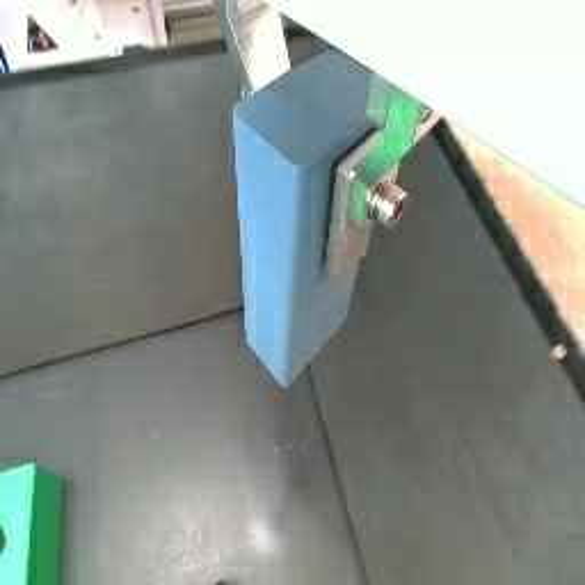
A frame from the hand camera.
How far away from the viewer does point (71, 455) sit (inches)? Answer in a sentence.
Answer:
I'd estimate 14 inches.
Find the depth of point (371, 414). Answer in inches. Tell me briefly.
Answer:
13 inches or so.
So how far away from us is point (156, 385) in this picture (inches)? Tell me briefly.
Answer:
Somewhere near 15 inches.
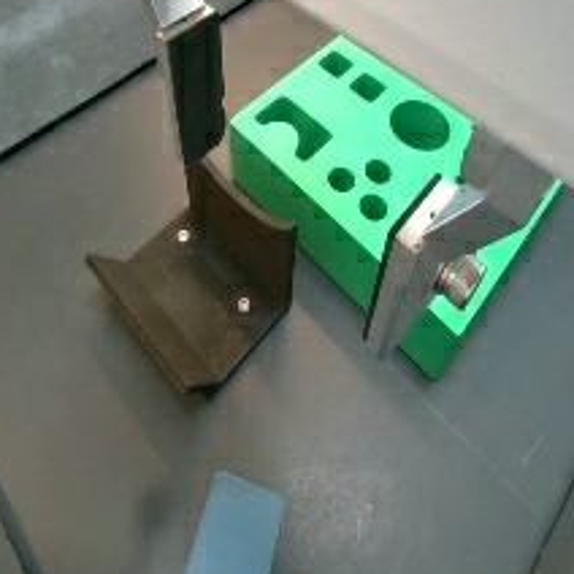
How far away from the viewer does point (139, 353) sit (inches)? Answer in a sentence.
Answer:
I'd estimate 13 inches.
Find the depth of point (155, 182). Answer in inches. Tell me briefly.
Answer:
16 inches or so.
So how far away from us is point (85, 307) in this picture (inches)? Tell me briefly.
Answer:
Somewhere near 13 inches.
